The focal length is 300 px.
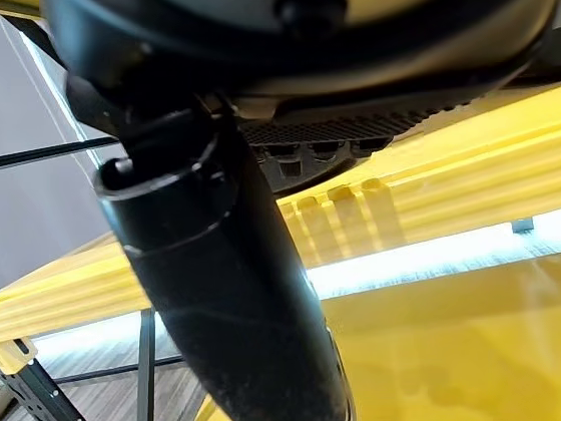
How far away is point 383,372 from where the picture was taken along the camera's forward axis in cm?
46.5

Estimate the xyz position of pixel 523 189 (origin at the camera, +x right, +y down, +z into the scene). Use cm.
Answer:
(14.9, -1.3, 17.8)

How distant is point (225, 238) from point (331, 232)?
0.16 meters

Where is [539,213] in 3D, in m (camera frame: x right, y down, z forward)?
(0.163, 0.002, 0.182)

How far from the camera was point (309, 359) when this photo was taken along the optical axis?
0.08 metres

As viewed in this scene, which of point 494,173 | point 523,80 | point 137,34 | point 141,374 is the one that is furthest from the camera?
point 141,374

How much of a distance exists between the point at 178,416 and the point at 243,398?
3.900 ft

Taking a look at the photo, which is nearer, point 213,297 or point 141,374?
point 213,297

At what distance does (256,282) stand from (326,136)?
0.137ft

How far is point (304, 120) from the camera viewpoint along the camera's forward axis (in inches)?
2.69

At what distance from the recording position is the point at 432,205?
0.638 feet

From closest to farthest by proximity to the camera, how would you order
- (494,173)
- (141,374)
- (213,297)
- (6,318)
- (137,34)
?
(137,34)
(213,297)
(494,173)
(6,318)
(141,374)

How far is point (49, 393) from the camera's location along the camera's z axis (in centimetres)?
42.2

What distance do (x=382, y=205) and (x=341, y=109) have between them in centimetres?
15.1

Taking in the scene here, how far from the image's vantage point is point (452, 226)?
19.6 cm

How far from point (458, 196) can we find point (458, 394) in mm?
351

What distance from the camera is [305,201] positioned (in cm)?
22.4

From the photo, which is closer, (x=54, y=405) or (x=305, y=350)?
(x=305, y=350)

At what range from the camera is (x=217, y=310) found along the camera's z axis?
0.07 m

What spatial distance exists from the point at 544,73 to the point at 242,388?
344mm

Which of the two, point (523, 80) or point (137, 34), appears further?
point (523, 80)

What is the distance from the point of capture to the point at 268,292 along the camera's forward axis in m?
0.07

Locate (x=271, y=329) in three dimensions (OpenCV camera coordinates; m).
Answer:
(-0.002, 0.029, 0.075)
